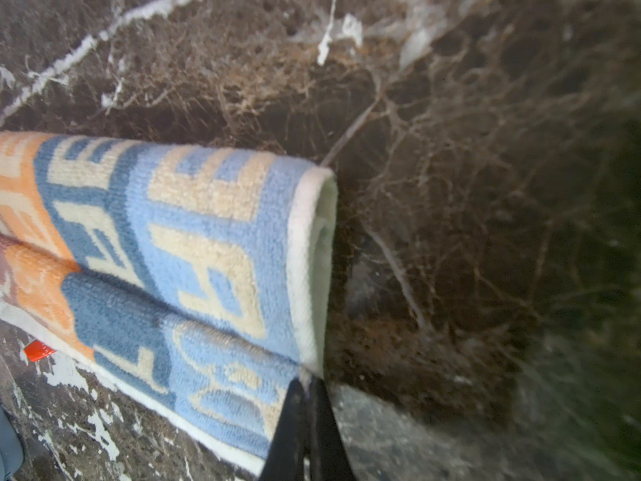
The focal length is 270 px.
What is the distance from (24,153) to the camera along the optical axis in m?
0.109

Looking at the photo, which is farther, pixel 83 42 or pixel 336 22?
pixel 83 42

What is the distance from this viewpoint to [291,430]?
6.9 cm

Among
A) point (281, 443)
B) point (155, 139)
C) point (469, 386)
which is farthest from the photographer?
point (155, 139)

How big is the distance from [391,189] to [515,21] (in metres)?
0.045

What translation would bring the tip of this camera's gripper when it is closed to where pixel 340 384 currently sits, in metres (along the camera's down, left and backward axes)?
(0.001, -0.014, -0.010)

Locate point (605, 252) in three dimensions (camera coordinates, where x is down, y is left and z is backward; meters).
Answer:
(0.003, -0.068, -0.068)

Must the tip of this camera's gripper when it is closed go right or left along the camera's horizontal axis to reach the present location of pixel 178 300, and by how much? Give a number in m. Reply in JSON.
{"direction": "left", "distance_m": 0.047}

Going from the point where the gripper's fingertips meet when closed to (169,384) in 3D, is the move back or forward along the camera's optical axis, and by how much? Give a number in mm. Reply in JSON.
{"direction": "forward", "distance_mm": 20}

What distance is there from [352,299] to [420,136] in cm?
5.3

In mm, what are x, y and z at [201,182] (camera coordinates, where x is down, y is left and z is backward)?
(-16, 35, -77)

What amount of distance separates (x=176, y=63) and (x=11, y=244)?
0.151 metres

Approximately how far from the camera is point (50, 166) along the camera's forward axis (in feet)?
0.333

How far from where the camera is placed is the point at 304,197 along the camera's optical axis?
0.067m

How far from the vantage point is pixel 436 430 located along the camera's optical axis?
93 mm

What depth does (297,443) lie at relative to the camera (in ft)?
0.212

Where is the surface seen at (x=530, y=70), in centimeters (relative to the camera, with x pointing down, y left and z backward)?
(-3.8, -4.9, -6.7)

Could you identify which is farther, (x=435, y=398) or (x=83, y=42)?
(x=83, y=42)

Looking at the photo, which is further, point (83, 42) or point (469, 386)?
point (83, 42)

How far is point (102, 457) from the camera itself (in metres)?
0.200

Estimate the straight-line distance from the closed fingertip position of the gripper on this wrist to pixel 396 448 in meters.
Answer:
0.040

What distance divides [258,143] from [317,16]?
0.040 metres

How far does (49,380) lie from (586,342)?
33.7 cm

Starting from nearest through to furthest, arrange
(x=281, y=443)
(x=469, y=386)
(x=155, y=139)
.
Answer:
(x=281, y=443) < (x=469, y=386) < (x=155, y=139)

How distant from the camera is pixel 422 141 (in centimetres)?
7.8

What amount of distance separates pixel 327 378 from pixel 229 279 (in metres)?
0.056

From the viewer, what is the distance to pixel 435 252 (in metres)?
0.082
